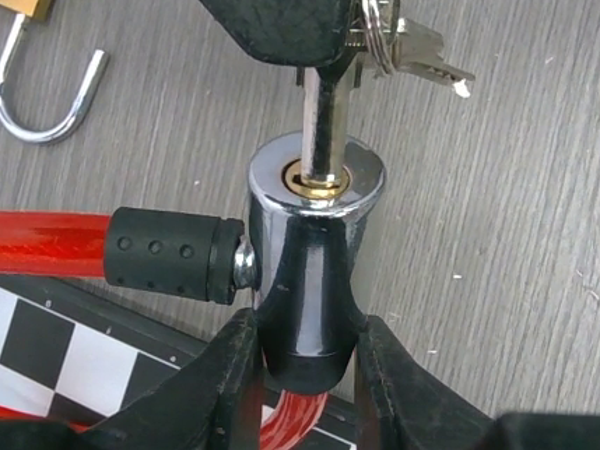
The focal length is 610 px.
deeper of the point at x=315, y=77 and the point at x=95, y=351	the point at x=95, y=351
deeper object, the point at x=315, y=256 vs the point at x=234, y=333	the point at x=234, y=333
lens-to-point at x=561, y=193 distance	9.9 inches
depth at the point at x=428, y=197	10.5 inches
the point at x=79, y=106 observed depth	12.3 inches
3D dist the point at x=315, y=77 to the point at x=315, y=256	1.2 inches
